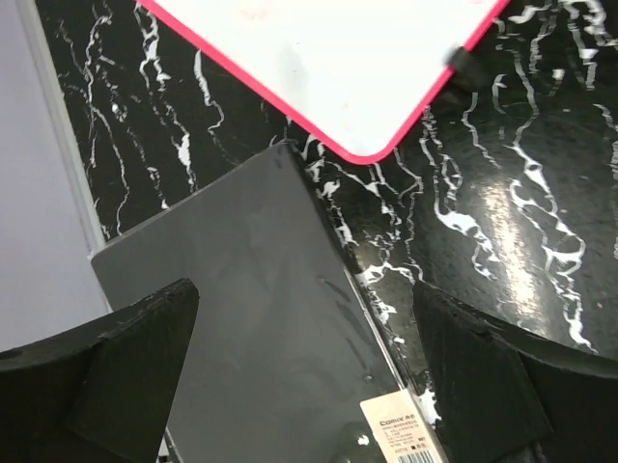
Prompt: Depth check: is the surface at (x=323, y=24) in front of the black panel seen at (x=252, y=319) from the camera's point of view?
Response: yep

Prompt: Estimate, in the real 3D scene, the distance from the surface at (x=292, y=266) to the black panel seen at (x=252, y=319).
Response: around 60 mm

Prompt: I need to know: is the surface at (x=292, y=266) over 500 mm from the camera?
Response: nope

Prompt: How far into the scene is the surface at (x=217, y=166), counting from the camera?
Response: around 329 mm

Prompt: Find the distance between the surface at (x=217, y=166) and the surface at (x=238, y=235).
Response: around 65 mm

Prompt: Say whether the surface at (x=407, y=428) sits closer to the lens than the surface at (x=455, y=41) does.
Response: nope

Prompt: how far away is the surface at (x=536, y=292) from the camera in this shot
Response: around 276 mm

Prompt: The surface at (x=323, y=24) and the surface at (x=536, y=292): distance?
Response: around 238 mm

